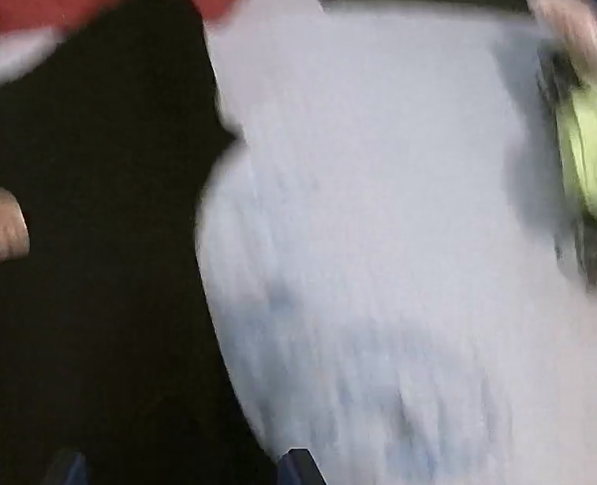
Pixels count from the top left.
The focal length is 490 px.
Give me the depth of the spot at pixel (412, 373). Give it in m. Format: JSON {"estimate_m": 0.214}
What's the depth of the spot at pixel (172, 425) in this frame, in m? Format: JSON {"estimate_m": 0.187}
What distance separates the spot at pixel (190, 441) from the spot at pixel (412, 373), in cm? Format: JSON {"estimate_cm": 10.5}
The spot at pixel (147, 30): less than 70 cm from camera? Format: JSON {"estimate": true}
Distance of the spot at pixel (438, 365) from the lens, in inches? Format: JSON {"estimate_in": 8.5}
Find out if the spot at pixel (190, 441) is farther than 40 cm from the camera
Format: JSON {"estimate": false}
